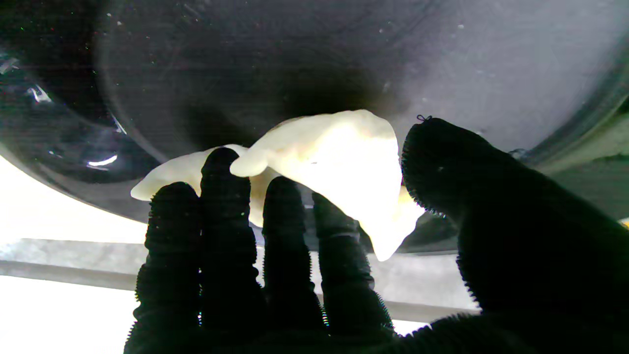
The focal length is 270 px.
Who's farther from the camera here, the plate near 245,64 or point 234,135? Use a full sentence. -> Ranking the plate near 245,64 and point 234,135 by depth, the farther comes out as point 234,135.
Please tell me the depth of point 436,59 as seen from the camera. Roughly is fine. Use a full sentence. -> The distance between the camera and point 436,59 comes out to 8 centimeters.
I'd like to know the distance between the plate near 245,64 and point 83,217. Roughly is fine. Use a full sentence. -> The straight-line distance between the plate near 245,64 and point 83,217 is 32 centimeters.
